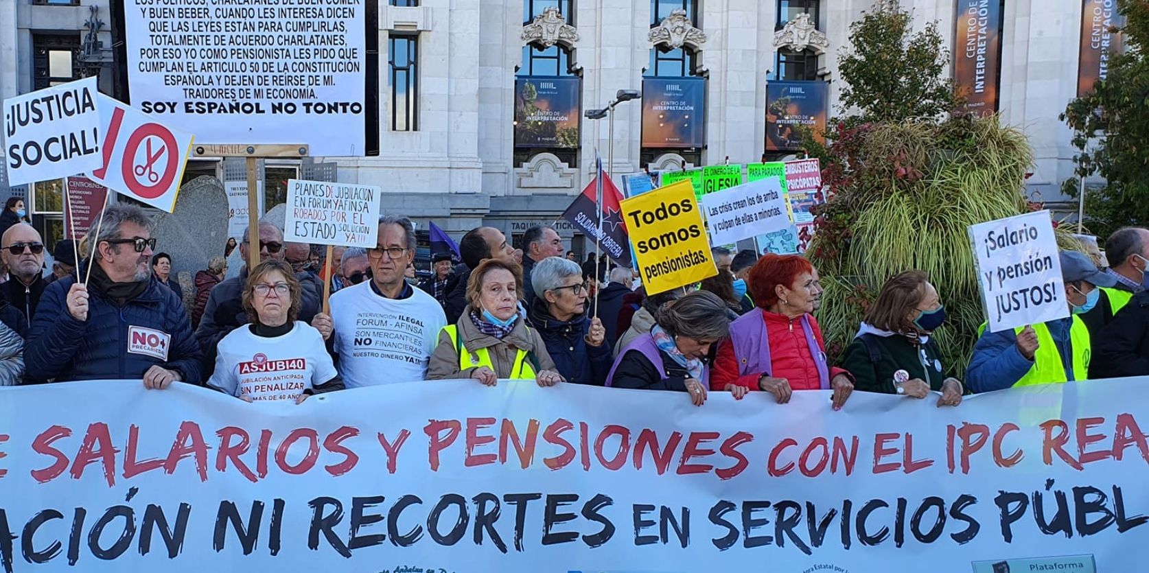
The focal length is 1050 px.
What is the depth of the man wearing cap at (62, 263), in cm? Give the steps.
Edge pixels: (64, 239), (53, 281)
Real size ≈ 30.9 cm
Size in pixels = √((64 - 53)² + (281 - 239)²) = 43 px
Depth = focal length · real size / size in pixels = 1050 · 30.9 / 43 = 754.5 cm
